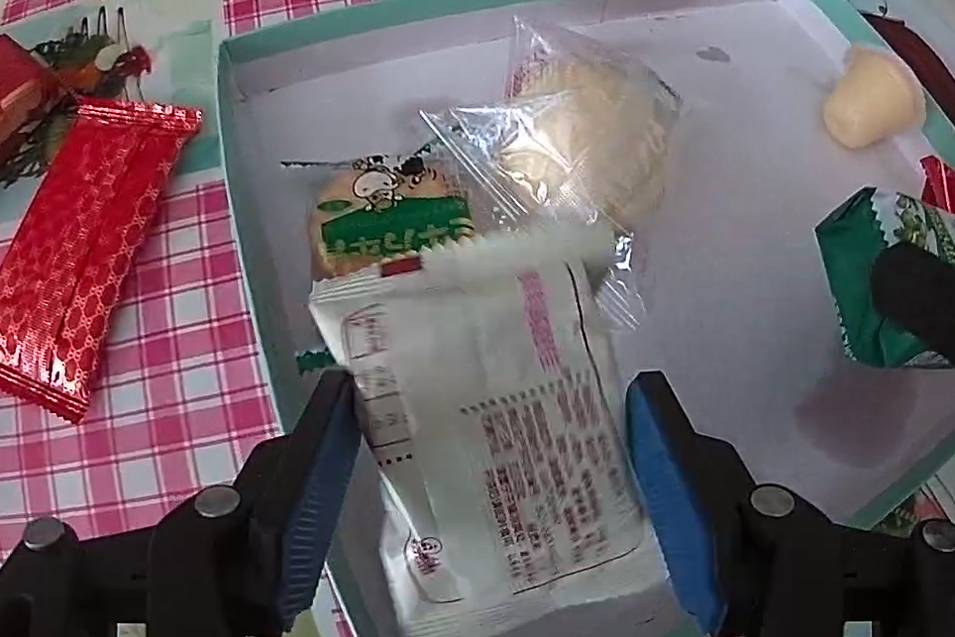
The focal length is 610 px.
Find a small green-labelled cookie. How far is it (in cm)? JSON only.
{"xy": [386, 224], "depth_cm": 17.8}
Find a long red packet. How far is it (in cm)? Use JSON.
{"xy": [86, 243], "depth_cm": 17.7}
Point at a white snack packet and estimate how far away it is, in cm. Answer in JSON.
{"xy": [491, 441], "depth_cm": 9.8}
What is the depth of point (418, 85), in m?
0.235
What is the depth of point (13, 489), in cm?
14.0
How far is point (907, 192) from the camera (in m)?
0.235
